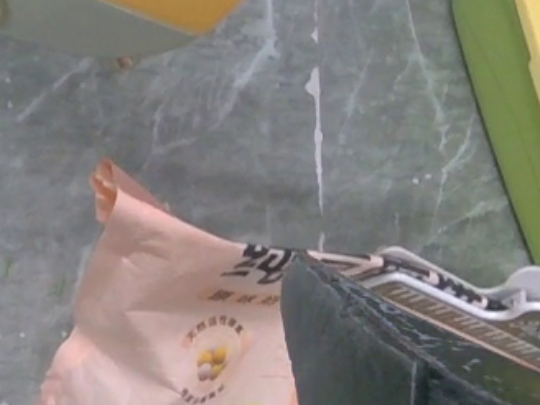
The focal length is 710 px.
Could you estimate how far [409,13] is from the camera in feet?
1.761

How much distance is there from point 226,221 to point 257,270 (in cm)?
17.3

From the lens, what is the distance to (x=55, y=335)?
37.8cm

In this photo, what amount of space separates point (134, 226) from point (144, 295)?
0.098ft

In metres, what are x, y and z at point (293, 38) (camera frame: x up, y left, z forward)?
(0.111, -0.014, 0.491)

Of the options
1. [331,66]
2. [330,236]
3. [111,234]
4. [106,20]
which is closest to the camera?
[111,234]

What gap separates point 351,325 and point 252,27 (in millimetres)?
393

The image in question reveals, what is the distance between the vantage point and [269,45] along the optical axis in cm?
48.2

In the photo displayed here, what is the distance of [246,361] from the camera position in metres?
0.305

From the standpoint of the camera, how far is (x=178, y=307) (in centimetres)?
27.0

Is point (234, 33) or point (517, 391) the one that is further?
point (234, 33)

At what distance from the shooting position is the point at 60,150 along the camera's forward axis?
1.327 ft

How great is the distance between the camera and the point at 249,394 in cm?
31.5

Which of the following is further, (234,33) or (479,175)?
(479,175)

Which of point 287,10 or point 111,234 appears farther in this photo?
point 287,10

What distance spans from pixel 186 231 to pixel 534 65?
0.291 metres

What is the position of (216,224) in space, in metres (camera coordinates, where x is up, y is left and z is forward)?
(-0.013, 0.033, 0.435)

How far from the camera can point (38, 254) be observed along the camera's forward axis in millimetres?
385

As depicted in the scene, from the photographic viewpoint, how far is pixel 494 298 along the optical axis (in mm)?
333

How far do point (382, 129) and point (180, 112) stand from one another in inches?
5.56

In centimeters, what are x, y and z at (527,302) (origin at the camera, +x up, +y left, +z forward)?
(-4.0, -10.0, 31.7)

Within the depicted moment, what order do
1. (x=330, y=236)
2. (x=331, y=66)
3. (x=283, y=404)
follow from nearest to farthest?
(x=283, y=404), (x=330, y=236), (x=331, y=66)
